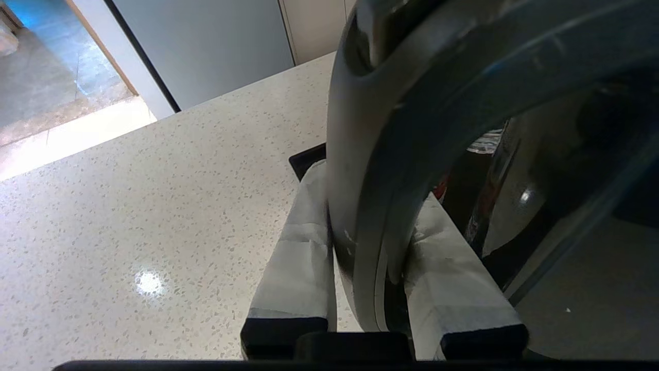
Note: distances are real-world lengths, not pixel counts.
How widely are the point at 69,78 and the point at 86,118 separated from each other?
78.7cm

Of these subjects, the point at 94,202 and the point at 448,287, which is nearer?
the point at 448,287

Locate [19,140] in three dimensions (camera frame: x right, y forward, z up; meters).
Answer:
(-2.160, 2.348, 0.353)

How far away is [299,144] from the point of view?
1.369 feet

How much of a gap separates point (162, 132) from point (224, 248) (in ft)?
0.76

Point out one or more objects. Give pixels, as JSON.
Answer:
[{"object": "kettle handle", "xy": [370, 170]}]

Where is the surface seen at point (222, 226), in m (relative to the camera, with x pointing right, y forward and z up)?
(-0.114, 0.360, -0.037)

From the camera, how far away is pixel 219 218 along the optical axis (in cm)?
36.8

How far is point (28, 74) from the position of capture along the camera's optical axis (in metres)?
2.89

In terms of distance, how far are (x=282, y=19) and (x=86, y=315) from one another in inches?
57.60

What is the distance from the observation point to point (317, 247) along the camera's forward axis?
9.2cm

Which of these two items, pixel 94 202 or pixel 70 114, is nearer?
pixel 94 202

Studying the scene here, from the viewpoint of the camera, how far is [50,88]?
277.4 centimetres

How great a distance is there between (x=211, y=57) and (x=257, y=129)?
3.935 feet

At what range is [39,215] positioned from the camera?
1.343ft

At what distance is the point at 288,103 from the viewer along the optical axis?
471mm

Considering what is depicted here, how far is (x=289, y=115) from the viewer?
455 mm

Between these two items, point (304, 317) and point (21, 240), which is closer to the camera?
point (304, 317)
